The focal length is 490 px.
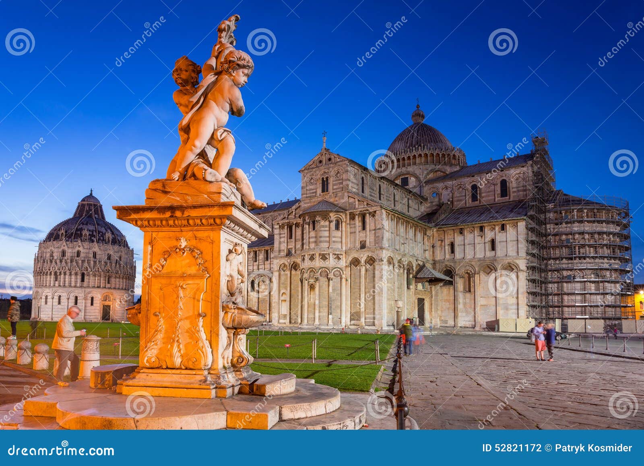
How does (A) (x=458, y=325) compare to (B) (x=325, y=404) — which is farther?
(A) (x=458, y=325)

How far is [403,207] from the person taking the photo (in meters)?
51.0

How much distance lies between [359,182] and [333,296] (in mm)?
10693

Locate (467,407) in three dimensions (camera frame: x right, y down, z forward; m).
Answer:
(2.31, 2.78, 7.81)

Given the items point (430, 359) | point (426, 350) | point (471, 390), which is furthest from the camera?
point (426, 350)

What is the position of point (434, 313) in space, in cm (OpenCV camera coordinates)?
(1074, 775, 4703)

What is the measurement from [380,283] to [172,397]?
35662mm

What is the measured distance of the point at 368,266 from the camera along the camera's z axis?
40938 millimetres

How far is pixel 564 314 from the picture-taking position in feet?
154

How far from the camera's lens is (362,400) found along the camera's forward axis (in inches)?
245

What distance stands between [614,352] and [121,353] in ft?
62.0

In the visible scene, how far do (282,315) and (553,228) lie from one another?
1104 inches

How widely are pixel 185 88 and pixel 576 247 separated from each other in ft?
161

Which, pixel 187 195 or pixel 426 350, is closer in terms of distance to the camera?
pixel 187 195

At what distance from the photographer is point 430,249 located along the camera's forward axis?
4850 cm

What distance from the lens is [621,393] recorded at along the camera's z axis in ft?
30.8

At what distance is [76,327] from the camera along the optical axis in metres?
45.2

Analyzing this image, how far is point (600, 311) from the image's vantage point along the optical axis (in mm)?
45500

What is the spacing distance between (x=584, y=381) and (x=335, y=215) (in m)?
31.8

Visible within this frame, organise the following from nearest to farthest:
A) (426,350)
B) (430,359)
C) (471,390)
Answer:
(471,390) → (430,359) → (426,350)

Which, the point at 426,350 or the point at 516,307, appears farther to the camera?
the point at 516,307

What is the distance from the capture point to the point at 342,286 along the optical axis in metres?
41.8

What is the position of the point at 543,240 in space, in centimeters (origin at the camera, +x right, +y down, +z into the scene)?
(2185, 76, 4850)
